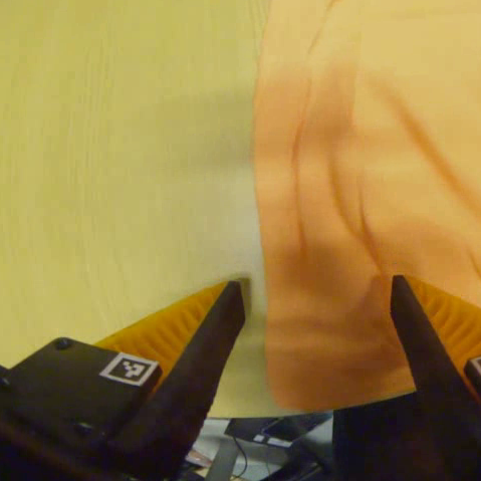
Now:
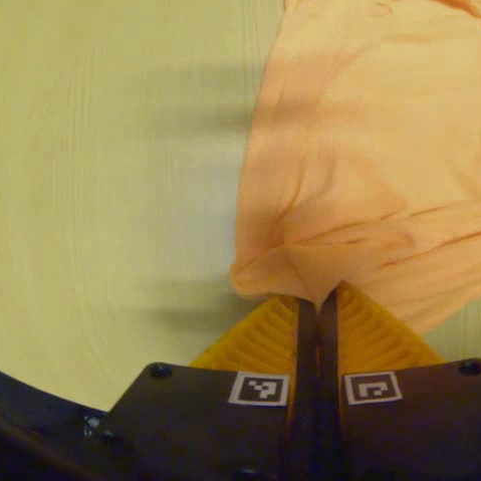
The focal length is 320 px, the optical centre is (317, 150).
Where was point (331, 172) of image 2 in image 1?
[345, 87]
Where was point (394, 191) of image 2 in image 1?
[412, 102]
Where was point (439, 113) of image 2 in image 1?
[442, 36]
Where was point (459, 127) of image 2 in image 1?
[464, 47]
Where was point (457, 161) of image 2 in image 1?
[470, 75]
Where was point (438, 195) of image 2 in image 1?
[459, 105]
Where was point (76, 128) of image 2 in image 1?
[85, 85]
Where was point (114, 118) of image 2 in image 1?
[123, 70]
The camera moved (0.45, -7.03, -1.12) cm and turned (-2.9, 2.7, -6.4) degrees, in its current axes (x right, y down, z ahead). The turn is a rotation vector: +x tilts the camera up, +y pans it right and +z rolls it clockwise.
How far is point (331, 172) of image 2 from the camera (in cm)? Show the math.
In image 1: (345, 87)
Lens distortion: too large to triangulate
Depth by eye ≈ 21.0 cm
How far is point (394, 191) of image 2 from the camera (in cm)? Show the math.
In image 1: (412, 102)
Lens distortion: too large to triangulate
Depth by eye ≈ 21.1 cm
